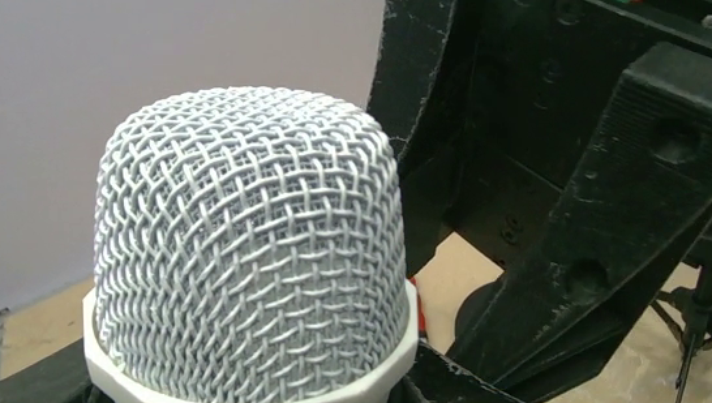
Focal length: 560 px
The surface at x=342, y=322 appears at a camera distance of 0.071 m.
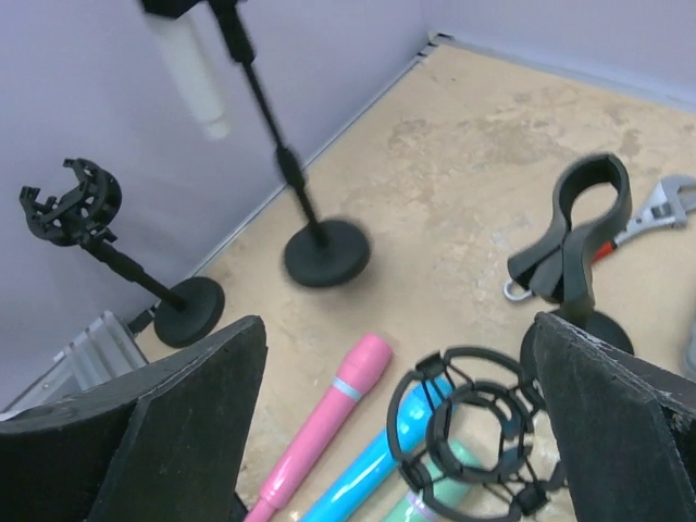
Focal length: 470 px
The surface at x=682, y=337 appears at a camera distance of 0.425 m.
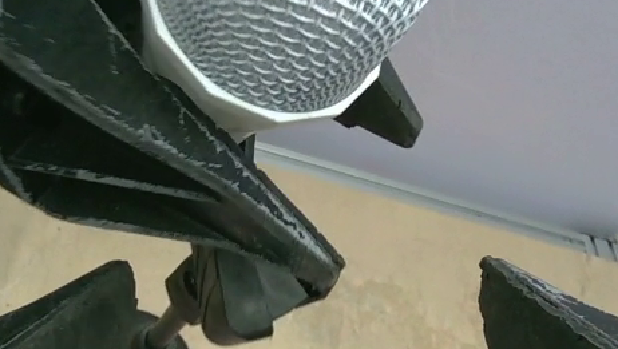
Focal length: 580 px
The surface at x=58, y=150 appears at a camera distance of 0.122 m.
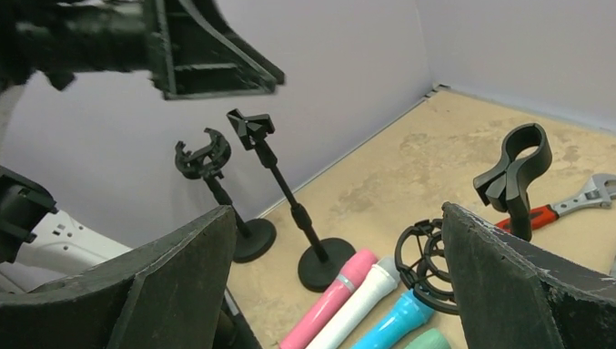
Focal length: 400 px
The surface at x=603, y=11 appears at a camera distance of 0.596 m.
